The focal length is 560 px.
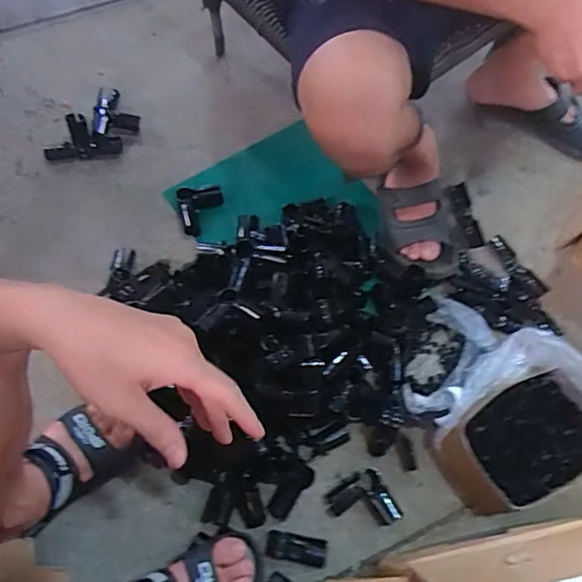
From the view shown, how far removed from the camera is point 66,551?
2.578ft

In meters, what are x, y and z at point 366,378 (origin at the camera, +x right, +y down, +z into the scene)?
(0.116, 0.133, 0.858)

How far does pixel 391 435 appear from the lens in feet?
2.750

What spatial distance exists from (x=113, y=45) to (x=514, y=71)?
2.499ft

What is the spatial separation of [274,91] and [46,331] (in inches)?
32.49

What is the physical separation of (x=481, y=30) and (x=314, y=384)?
630 millimetres

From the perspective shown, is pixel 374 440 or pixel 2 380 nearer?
pixel 2 380

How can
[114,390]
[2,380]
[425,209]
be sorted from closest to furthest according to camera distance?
[114,390] < [2,380] < [425,209]

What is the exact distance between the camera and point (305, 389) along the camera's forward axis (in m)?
0.774

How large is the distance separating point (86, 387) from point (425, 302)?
640 mm

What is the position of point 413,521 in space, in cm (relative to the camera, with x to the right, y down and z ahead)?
(17.8, 33.5, 82.0)

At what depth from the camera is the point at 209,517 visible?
2.634 ft

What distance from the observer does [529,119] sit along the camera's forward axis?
1.057m

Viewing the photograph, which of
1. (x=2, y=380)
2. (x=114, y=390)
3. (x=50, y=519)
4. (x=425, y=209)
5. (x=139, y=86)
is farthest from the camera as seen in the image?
(x=139, y=86)

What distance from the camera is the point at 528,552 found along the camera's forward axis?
0.660 meters

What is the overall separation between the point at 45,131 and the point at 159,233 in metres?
0.289

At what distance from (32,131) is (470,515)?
0.964 metres

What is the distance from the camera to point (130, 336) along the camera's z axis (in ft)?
1.254

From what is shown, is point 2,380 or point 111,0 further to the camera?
point 111,0

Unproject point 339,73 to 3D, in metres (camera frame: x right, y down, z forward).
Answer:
(0.051, -0.229, 0.583)

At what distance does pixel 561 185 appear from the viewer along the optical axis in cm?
104.2

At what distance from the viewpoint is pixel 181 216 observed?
953mm
